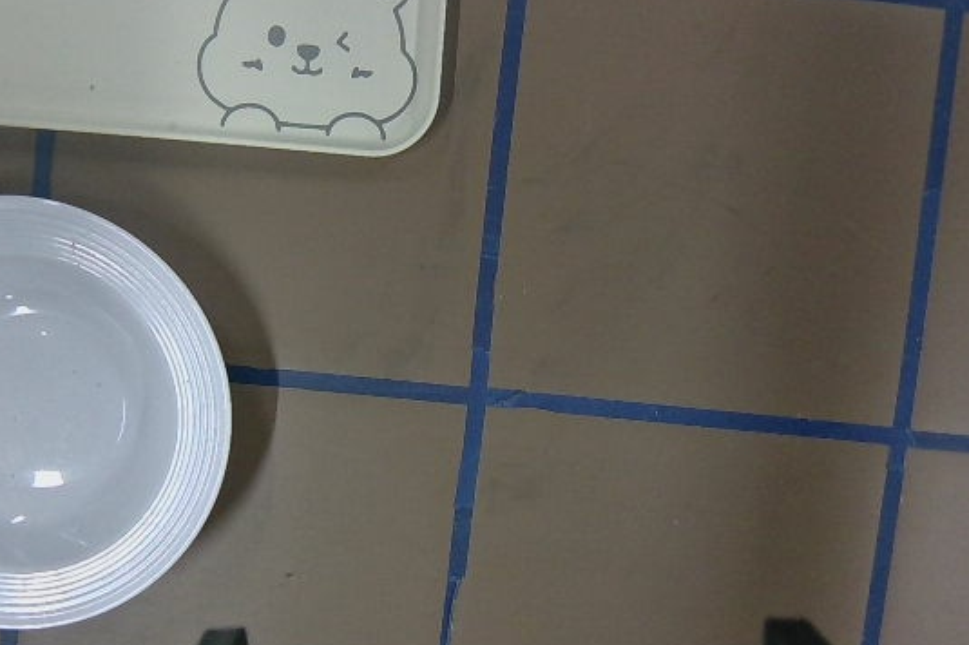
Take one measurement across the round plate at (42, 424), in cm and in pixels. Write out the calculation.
Physical size ≈ 22.1 cm
Edges: (43, 202), (43, 625)
Size in the image = 625 - 202 = 423 px
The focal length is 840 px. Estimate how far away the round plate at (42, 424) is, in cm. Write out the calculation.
Depth = focal length · physical size / size in the image = 840 · 22.1 / 423 = 43.9 cm
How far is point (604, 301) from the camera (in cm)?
46.2
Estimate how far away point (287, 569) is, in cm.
47.2
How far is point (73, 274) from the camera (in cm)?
43.4
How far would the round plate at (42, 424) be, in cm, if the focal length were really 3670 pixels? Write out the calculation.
Depth = focal length · physical size / size in the image = 3670 · 22.1 / 423 = 191.7 cm
